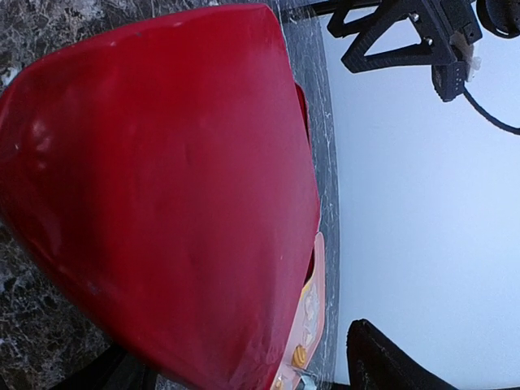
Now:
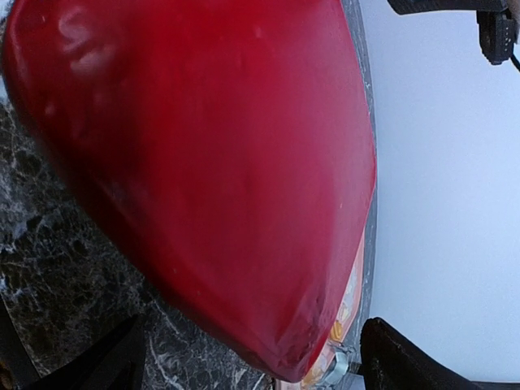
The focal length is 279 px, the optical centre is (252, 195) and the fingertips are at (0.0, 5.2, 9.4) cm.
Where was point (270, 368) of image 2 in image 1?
out of view
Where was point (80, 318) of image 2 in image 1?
[54, 361]
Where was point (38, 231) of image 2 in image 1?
[14, 291]
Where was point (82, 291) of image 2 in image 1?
[54, 338]
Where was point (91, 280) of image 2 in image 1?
[61, 329]
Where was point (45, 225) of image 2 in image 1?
[20, 285]
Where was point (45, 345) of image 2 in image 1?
[25, 385]
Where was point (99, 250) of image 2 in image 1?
[66, 303]
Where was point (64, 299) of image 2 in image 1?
[40, 346]
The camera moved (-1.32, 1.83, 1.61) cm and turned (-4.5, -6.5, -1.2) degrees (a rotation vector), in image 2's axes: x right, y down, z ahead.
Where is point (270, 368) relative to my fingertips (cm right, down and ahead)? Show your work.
Same point in image 1: out of view, so can't triangulate
Depth ≈ 11.3 cm
Right of the camera ≈ 0.9 cm
Down from the camera ≈ 8.1 cm
From the fingertips = (right, down, depth) - fingertips = (0.9, 8.1, 11.3) - (0.0, 5.2, 9.4) = (0.9, 2.9, 1.9) cm
Between the fingers? no
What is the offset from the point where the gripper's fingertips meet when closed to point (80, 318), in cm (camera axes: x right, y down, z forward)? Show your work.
Same point in image 1: (54, 361)
Lens distortion: too large to triangulate
Depth ≈ 9.5 cm
Right of the camera ≈ -7.3 cm
Down from the camera ≈ 5.2 cm
From the fingertips = (right, down, depth) - fingertips = (-7.3, 5.2, 9.5) - (0.0, 5.2, 9.4) = (-7.3, 0.0, 0.1) cm
Between the fingers? no
